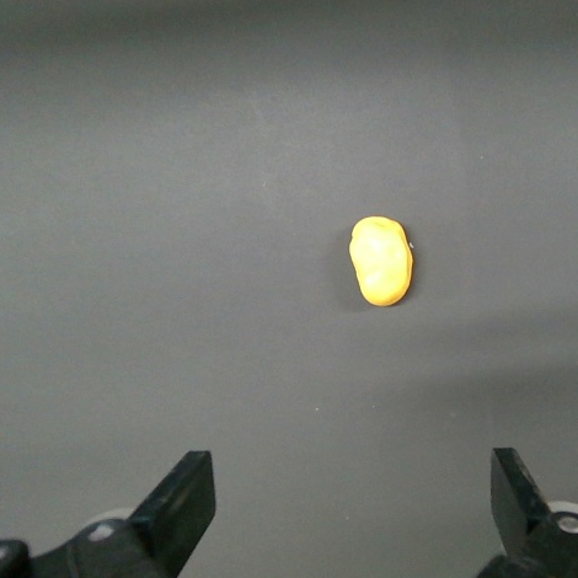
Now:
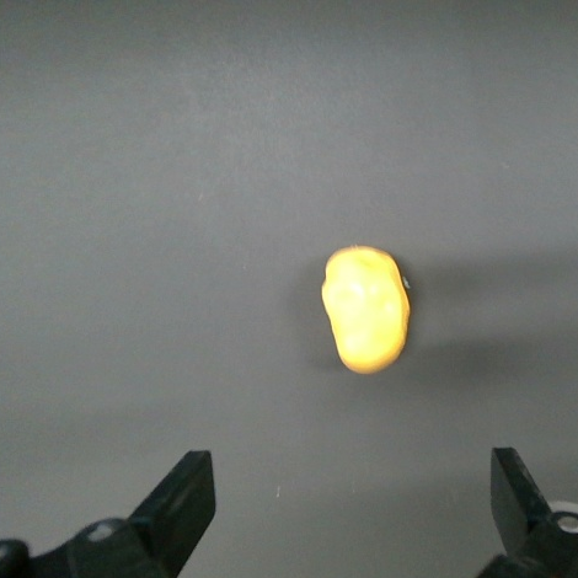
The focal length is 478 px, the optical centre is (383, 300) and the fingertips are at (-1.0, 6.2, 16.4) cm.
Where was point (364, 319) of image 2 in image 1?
[379, 264]
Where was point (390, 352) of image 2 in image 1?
[399, 290]
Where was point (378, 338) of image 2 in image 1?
[389, 279]
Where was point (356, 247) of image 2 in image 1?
[374, 217]
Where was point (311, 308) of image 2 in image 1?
[342, 262]
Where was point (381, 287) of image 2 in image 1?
[392, 241]
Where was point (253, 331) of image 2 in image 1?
[299, 280]
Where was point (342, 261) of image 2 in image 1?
[363, 224]
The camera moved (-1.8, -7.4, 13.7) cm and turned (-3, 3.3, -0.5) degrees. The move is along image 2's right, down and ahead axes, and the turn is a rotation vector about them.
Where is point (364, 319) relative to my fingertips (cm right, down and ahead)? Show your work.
In image 1: (379, 264)
Lens distortion: small
Corrected for the turn = (379, 264) rotated by (3, -3.3, 0.5) degrees = (352, 238)
Shift in y = 238 - 319 = -81 px
Pixels from centre = 238 - 300 = -62 px
Depth = (focal length × move down - pixels from centre × move ahead) / shift = (478 × (-7.4) - (-62) × 13.7) / (-81) = (-3537.2 - (-849.4)) / (-81) = -2687.8 / (-81) = 33.2 cm
Right of the camera = (x - centre x) × depth / focal length = (364 - 383) × 33.2 / 478 = -1.3 cm
Down from the camera = (y - centre y) × depth / focal length = (319 - 300) × 33.2 / 478 = 1.3 cm
Offset = (right, down, depth) - fingertips = (-1.3, 1.3, 33.2) - (-1.0, 6.2, 16.4) = (-0.3, -4.9, 16.8) cm
Would the fingertips close on that exact spot? no
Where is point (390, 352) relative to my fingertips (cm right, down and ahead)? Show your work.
In image 1: (399, 290)
Lens distortion: small
Corrected for the turn = (399, 290) rotated by (3, -3.3, 0.5) degrees = (372, 265)
Shift in y = 265 - 352 = -87 px
Pixels from centre = 265 - 300 = -35 px
Depth = (focal length × move down - pixels from centre × move ahead) / shift = (478 × (-7.4) - (-35) × 13.7) / (-87) = (-3537.2 - (-479.5)) / (-87) = -3057.7 / (-87) = 35.1 cm
Right of the camera = (x - centre x) × depth / focal length = (390 - 383) × 35.1 / 478 = 0.5 cm
Down from the camera = (y - centre y) × depth / focal length = (352 - 300) × 35.1 / 478 = 3.8 cm
Offset = (right, down, depth) - fingertips = (0.5, 3.8, 35.1) - (-1.0, 6.2, 16.4) = (1.5, -2.4, 18.7) cm
Would the fingertips close on that exact spot? no
